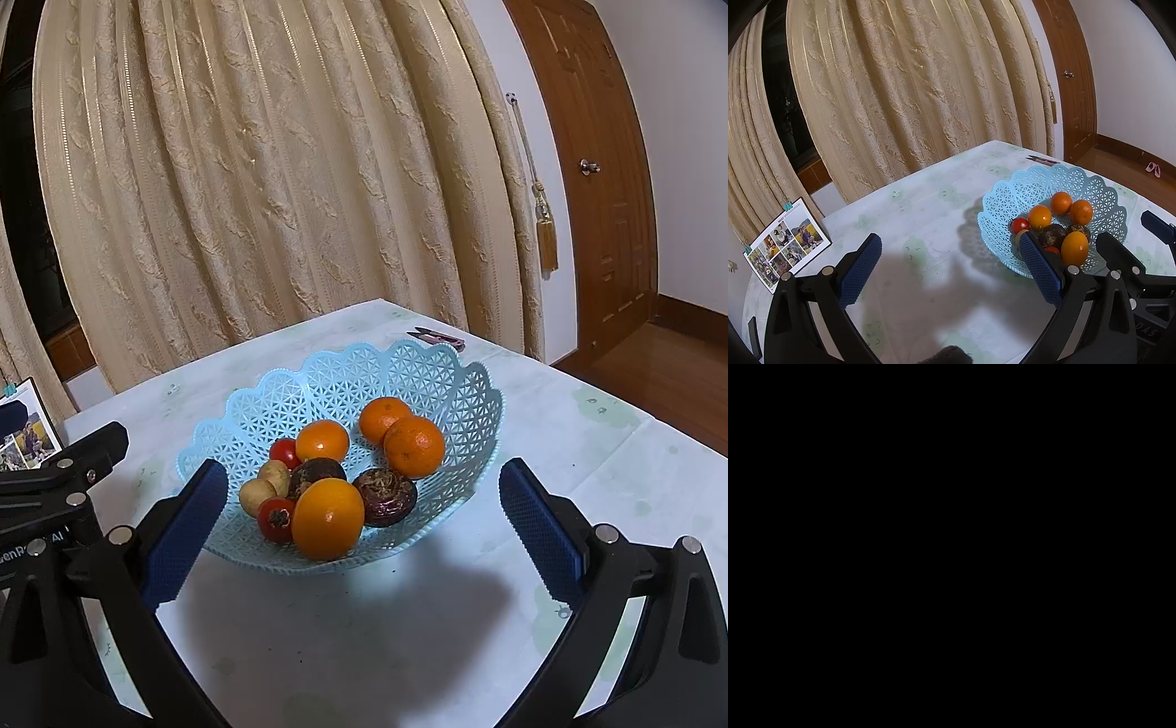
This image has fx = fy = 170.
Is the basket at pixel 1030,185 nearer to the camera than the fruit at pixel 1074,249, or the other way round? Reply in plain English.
Going with the fruit.
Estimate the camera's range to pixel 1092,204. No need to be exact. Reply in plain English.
The camera is 8 inches from pixel 1092,204.
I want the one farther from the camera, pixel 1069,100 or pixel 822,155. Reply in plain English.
Pixel 1069,100 is further away.
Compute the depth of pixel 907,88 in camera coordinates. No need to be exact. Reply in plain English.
About 24 inches from the camera.
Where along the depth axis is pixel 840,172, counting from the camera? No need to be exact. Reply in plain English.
I'd estimate 23 inches.
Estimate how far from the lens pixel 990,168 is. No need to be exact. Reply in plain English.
17 inches.
